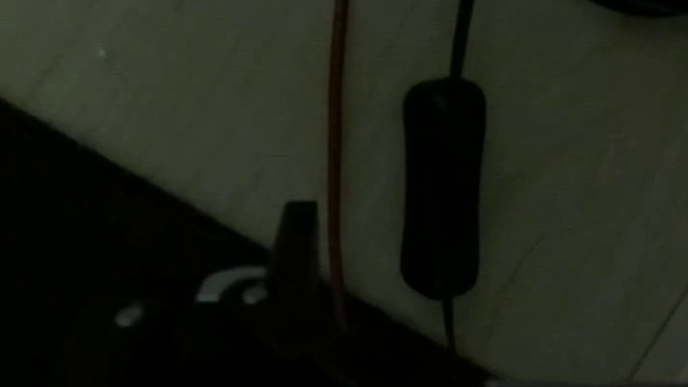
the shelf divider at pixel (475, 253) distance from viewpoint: no shelf divider in view
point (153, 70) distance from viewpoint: 173mm
